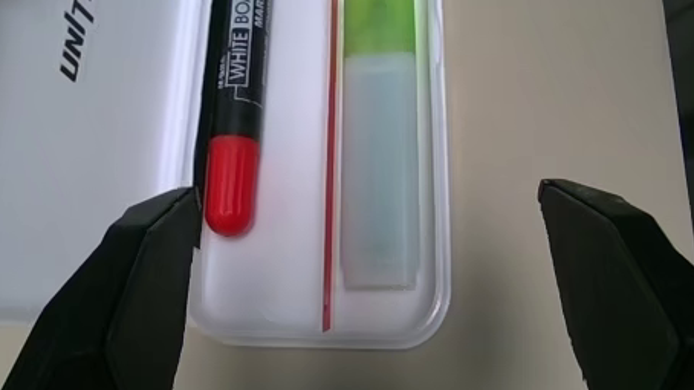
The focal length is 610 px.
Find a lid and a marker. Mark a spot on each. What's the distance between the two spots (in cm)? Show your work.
Lid: at (51, 118), depth ≈ 17.2 cm
Marker: at (237, 126), depth ≈ 20.8 cm
Gap in the image plane ≈ 4.8 cm
Depth gap = 20.8 − 17.2 = 3.6 cm
Total distance = √(gap in the image plane² + depth gap²) = √(4.8² + 3.6²) = 6.0 cm
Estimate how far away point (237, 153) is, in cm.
20.5
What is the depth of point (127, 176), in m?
0.194
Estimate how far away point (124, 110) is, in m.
0.197
